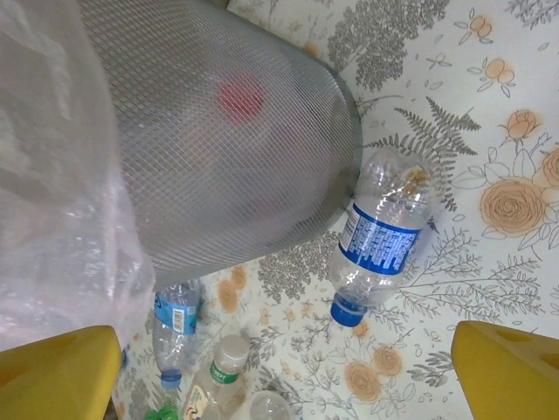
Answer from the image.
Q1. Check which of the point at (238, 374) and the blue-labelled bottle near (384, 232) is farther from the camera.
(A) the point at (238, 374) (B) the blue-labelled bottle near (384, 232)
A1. (A) the point at (238, 374)

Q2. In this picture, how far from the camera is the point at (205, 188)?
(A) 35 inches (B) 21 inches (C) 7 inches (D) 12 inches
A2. (C) 7 inches

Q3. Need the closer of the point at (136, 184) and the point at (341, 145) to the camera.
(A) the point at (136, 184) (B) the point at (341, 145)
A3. (A) the point at (136, 184)

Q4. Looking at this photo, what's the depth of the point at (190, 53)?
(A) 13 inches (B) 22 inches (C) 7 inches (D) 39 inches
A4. (C) 7 inches

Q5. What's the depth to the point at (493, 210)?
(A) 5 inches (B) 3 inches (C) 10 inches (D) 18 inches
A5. (C) 10 inches

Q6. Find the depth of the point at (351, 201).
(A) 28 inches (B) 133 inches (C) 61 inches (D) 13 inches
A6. (D) 13 inches

